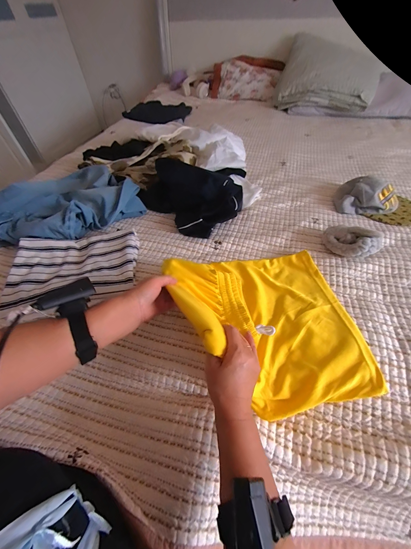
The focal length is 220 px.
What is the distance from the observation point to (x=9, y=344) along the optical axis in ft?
0.847

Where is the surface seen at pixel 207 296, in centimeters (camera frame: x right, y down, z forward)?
(0.4, 4.4, 44.6)

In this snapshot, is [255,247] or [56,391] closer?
[56,391]

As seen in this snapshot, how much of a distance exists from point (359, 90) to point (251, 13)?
1.037m

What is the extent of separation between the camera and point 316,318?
445mm

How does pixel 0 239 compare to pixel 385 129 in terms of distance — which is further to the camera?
pixel 385 129

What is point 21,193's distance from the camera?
0.648 metres

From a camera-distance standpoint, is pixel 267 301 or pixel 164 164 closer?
pixel 267 301

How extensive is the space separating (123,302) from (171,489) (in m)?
0.281

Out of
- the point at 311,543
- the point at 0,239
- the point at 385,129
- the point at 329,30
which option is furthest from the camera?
the point at 329,30

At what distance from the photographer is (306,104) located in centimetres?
130.1

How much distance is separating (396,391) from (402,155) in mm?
1067

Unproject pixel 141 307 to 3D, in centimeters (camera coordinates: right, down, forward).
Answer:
(-10.7, 5.5, 36.6)

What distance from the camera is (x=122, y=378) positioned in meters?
0.444

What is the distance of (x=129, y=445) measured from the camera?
0.372 m

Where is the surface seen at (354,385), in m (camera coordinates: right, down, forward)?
(0.253, 0.188, 0.368)

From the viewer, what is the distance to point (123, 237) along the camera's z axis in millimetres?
571

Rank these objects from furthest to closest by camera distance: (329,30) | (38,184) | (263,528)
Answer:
(329,30) > (38,184) > (263,528)

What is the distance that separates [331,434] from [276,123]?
147.0cm

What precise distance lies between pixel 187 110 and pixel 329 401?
1701 mm

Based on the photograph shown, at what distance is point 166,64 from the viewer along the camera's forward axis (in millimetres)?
1821

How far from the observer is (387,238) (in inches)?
24.06

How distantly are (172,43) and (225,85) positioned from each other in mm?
716
